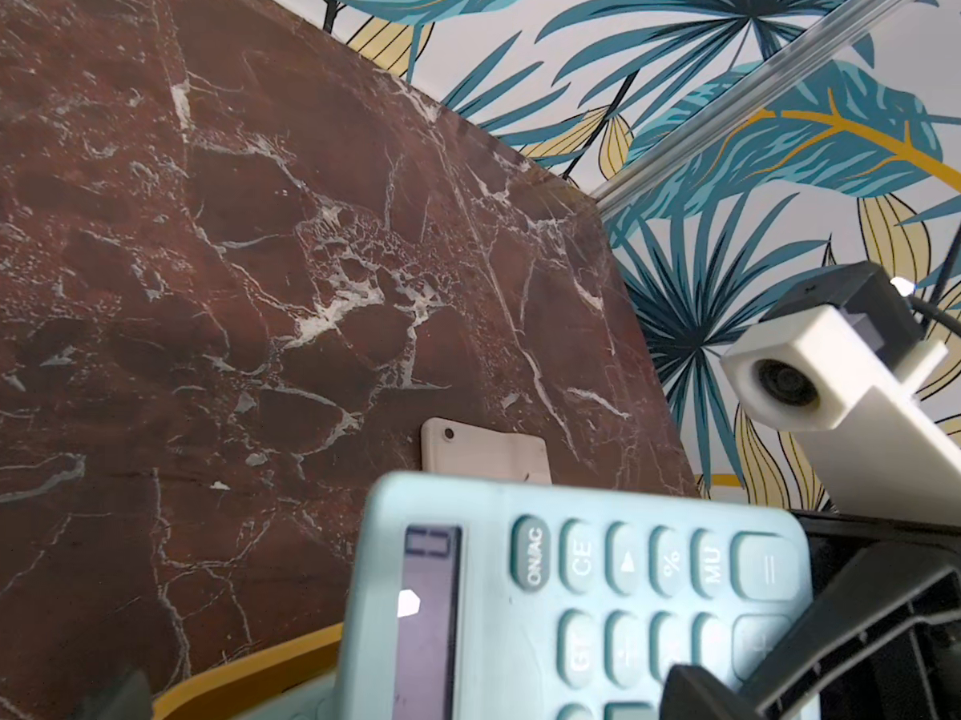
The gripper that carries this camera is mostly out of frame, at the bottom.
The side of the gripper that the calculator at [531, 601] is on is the right.
